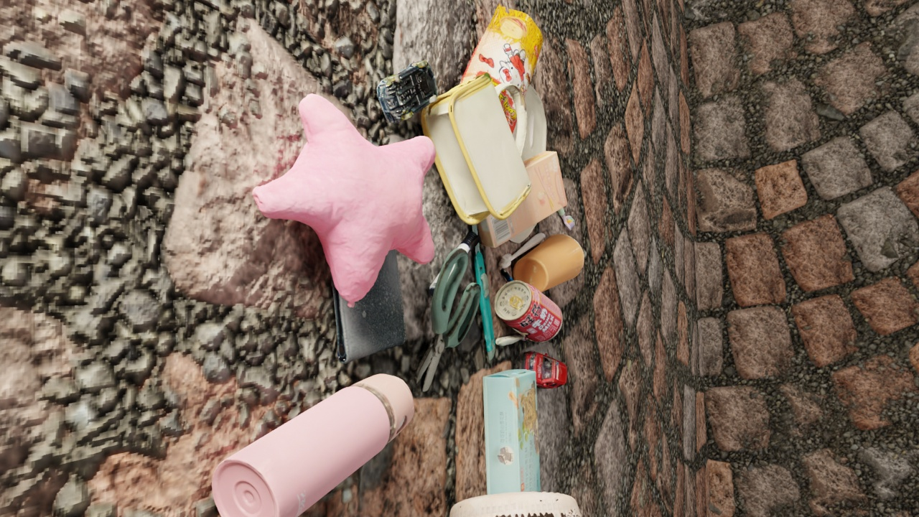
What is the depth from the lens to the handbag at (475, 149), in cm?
83.5
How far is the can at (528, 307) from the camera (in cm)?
94.5
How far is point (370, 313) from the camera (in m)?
0.645
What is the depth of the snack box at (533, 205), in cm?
92.3
